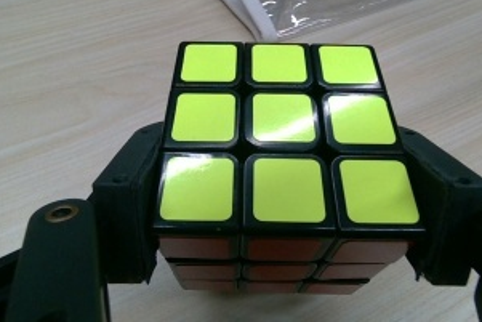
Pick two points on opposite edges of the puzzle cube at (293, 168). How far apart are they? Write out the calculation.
True size ≈ 5.0 cm
Opposite edges: (161, 166), (405, 170)
Size in the image = √((405 - 161)² + (170 - 166)²) = 244 px
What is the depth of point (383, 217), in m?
0.065
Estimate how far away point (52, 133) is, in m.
0.173
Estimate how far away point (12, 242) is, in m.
0.141
